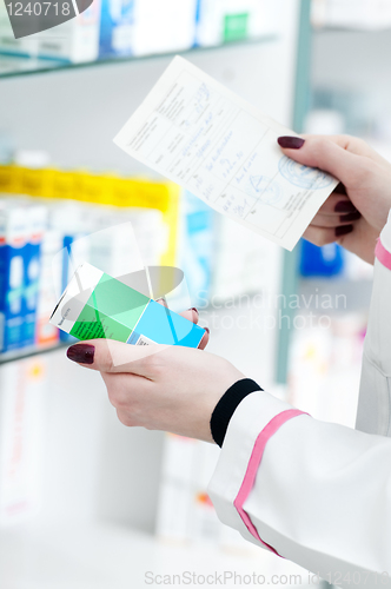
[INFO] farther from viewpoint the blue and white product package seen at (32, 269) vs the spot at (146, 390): blue and white product package seen at (32, 269)
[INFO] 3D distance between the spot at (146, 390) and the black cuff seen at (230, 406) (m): 0.062
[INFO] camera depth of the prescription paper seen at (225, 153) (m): 0.813
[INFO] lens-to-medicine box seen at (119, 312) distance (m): 0.705
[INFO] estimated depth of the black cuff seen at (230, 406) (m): 0.693
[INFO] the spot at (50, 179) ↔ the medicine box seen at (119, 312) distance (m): 0.279
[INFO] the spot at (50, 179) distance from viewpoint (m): 0.939
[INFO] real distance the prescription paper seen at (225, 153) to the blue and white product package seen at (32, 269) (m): 0.205
